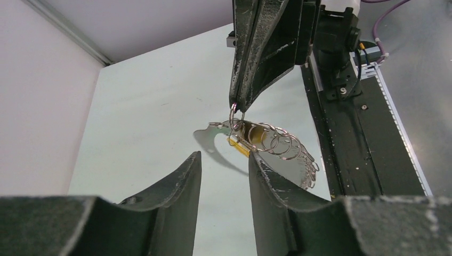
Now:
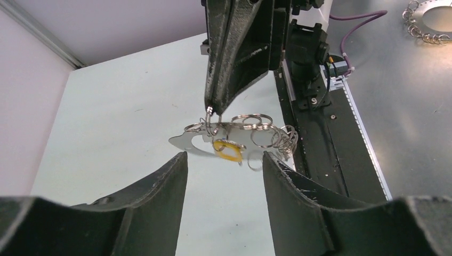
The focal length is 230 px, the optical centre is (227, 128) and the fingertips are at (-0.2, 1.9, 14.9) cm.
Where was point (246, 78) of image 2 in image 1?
[271, 73]
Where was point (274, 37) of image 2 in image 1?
[301, 32]
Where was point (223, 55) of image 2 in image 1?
[249, 54]
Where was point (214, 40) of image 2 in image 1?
[240, 37]
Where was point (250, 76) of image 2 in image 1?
[275, 71]
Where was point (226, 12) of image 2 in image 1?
[254, 9]
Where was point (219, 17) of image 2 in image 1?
[246, 13]
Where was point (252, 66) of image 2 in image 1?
[278, 61]
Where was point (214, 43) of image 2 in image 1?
[240, 41]
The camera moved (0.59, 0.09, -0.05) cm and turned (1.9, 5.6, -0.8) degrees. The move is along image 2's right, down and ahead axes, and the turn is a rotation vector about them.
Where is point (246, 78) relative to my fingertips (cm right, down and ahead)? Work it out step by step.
In image 1: (271, 73)
Lens distortion: small
Corrected for the turn = (271, 73) rotated by (-1.9, -5.6, 0.8) degrees = (249, 82)
Parallax in y = 82 - 78 = 4 px, too small to triangulate
Estimated depth ~ 18.9 cm
Right of the camera = (x - centre x) * depth / focal length = (246 - 227) * 18.9 / 230 = 1.6 cm
Down from the camera = (y - centre y) * depth / focal length = (78 - 128) * 18.9 / 230 = -4.1 cm
From the fingertips = (right, down, depth) - fingertips = (1.6, -4.1, 18.9) - (-0.2, 1.9, 14.9) = (1.8, -6.0, 4.0) cm
Would closing now pinch that exact spot? no
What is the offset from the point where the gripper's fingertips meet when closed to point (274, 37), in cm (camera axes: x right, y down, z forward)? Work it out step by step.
In image 1: (301, 32)
Lens distortion: small
Corrected for the turn = (301, 32) rotated by (-1.9, -5.6, 0.8) degrees = (277, 44)
Parallax in y = 44 - 37 = 7 px, too small to triangulate
Estimated depth ~ 18.9 cm
Right of the camera = (x - centre x) * depth / focal length = (274 - 227) * 18.9 / 230 = 3.9 cm
Down from the camera = (y - centre y) * depth / focal length = (37 - 128) * 18.9 / 230 = -7.5 cm
From the fingertips = (right, down, depth) - fingertips = (3.9, -7.5, 18.9) - (-0.2, 1.9, 14.9) = (4.1, -9.4, 4.0) cm
Would closing now pinch that exact spot? no
